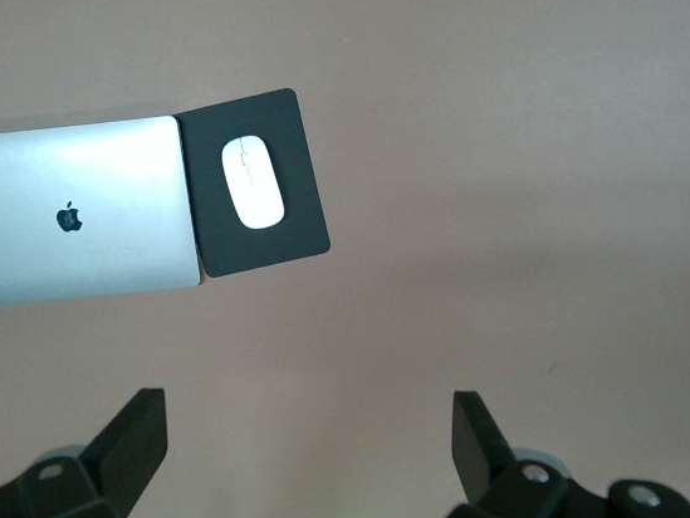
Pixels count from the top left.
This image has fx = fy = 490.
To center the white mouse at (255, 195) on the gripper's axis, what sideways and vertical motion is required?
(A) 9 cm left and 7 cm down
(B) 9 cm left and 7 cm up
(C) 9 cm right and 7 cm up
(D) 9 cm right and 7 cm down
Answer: B
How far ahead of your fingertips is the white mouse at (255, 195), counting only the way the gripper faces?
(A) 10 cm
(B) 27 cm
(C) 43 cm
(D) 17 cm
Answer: C
